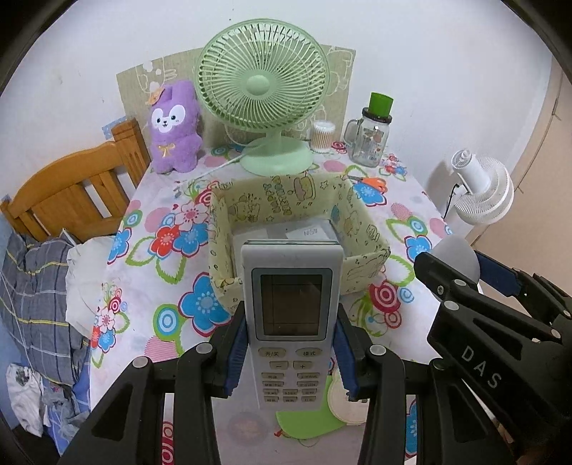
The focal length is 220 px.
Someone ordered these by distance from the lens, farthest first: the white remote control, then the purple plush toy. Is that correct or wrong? wrong
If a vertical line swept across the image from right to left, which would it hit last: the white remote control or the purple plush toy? the purple plush toy
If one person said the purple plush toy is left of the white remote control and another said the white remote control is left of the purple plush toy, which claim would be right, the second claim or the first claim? the first claim
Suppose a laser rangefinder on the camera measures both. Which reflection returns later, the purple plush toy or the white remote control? the purple plush toy
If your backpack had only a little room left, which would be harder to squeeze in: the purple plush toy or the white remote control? the purple plush toy
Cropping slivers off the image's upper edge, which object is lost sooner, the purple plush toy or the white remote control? the purple plush toy
